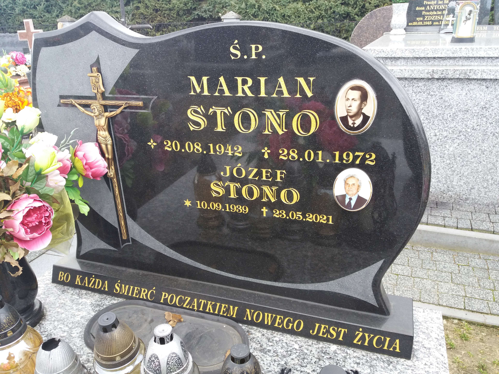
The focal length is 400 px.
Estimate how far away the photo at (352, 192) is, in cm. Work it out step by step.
Opposite edges: (352, 168), (352, 211)
Actual size ~ 10.6 cm
Size in the image = 211 - 168 = 43 px
Distance = focal length * actual size / size in the image = 400 * 10.6 / 43 = 98.6 cm
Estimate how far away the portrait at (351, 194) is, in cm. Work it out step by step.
Opposite edges: (346, 175), (359, 209)
Actual size ~ 8.7 cm
Size in the image = sqrt((359 - 346)**2 + (209 - 175)**2) = 36 px
Distance = focal length * actual size / size in the image = 400 * 8.7 / 36 = 96.7 cm
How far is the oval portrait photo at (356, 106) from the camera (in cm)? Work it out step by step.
Opposite edges: (355, 79), (355, 134)
Actual size ~ 12.4 cm
Size in the image = 134 - 79 = 55 px
Distance = focal length * actual size / size in the image = 400 * 12.4 / 55 = 90.2 cm
